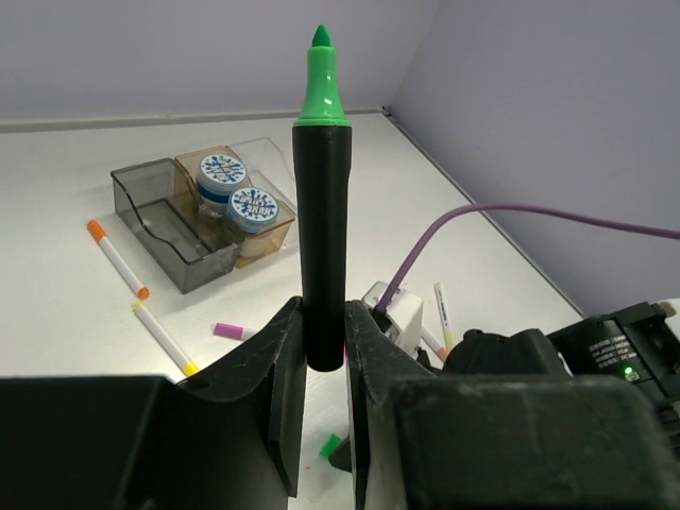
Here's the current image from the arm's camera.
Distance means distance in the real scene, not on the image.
distance from pixel x=194, y=190 to pixel x=174, y=312 - 162 millimeters
pixel x=124, y=313 depth (from camera) - 446 millimeters
pixel x=194, y=190 depth estimate - 532 millimeters
camera depth of pixel x=429, y=97 - 952 millimeters
sensor-to-pixel x=643, y=258 distance - 706 millimeters
